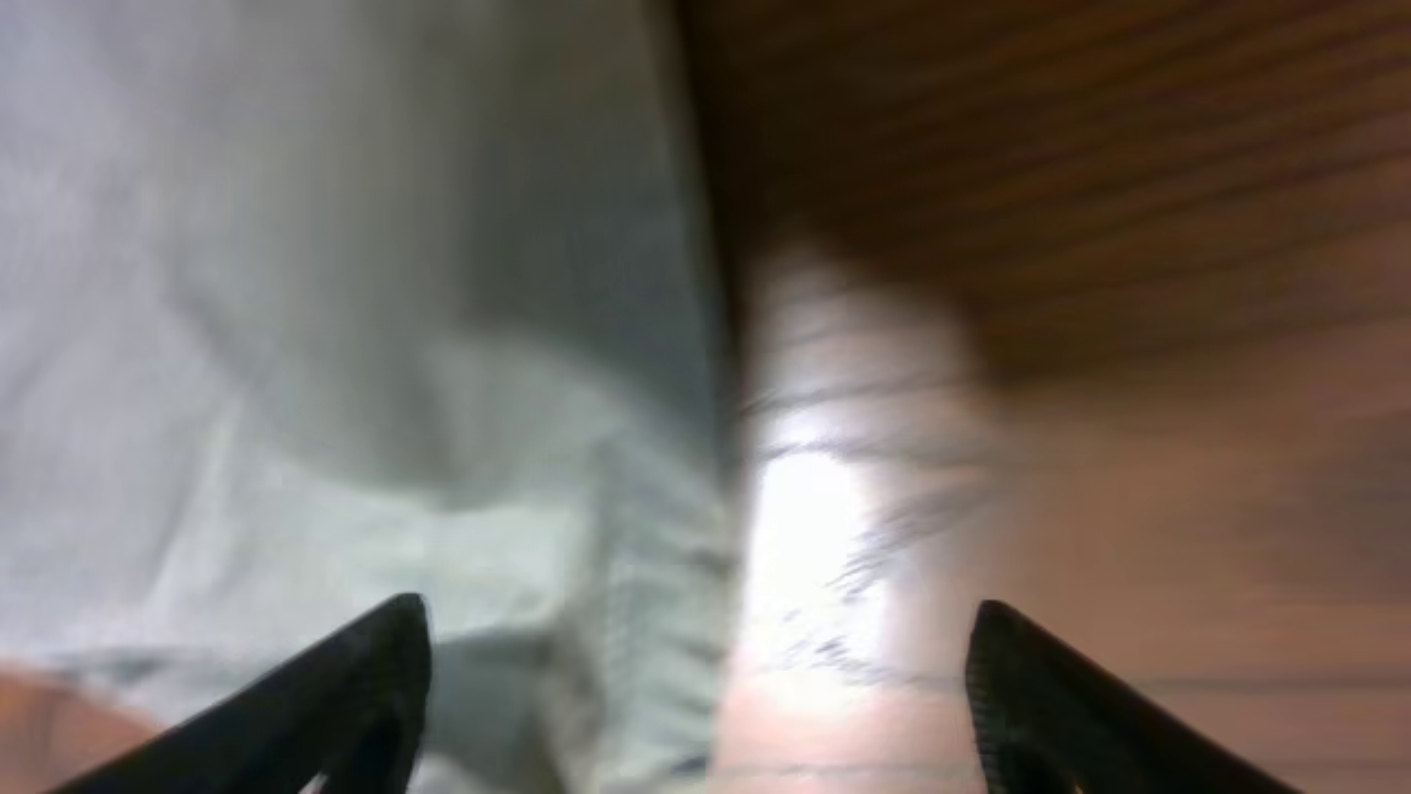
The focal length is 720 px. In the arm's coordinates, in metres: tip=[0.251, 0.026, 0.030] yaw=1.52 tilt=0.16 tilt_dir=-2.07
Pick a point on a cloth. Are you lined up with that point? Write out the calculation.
Cloth: at (360, 329)
Where the gripper would land: (734, 491)
Offset right in the picture ≈ -0.074 m
Offset up in the picture ≈ 0.028 m
Picture right, in the arm's axes = (cos(yaw), sin(yaw)) = (cos(1.52), sin(1.52)) = (0.051, 0.999)
Picture up, in the arm's axes = (-sin(yaw), cos(yaw)) = (-0.999, 0.051)
Move = offset right × picture right + offset up × picture up = -0.074 × (0.051, 0.999) + 0.028 × (-0.999, 0.051) = (-0.032, -0.072) m
Goal = tip + move = (0.251, 0.026) + (-0.032, -0.072) = (0.219, -0.046) m
Length of the move = √((-0.032)² + (-0.072)²) = 0.079 m
Lined up (within 0.02 m)? 0.079 ≥ 0.02, so no
